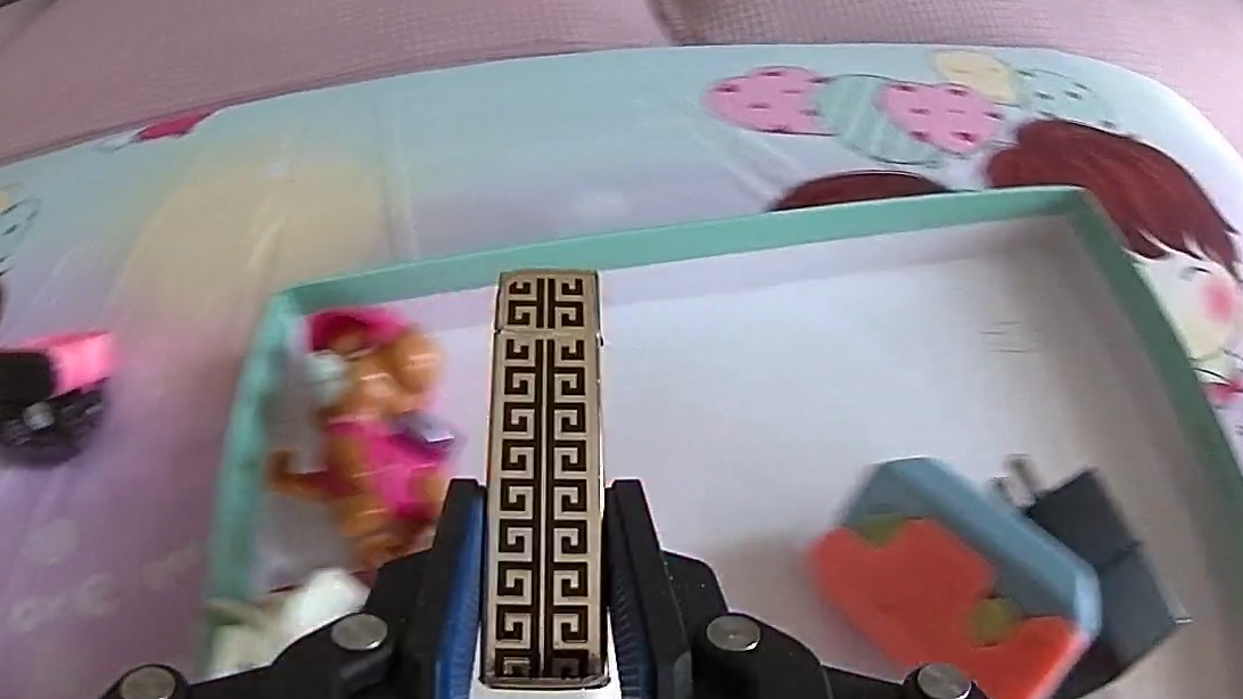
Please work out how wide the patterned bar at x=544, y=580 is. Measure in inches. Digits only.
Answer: 0.7
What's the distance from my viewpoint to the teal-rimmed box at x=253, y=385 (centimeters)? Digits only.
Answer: 19.6
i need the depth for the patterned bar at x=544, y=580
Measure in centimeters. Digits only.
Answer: 10.5
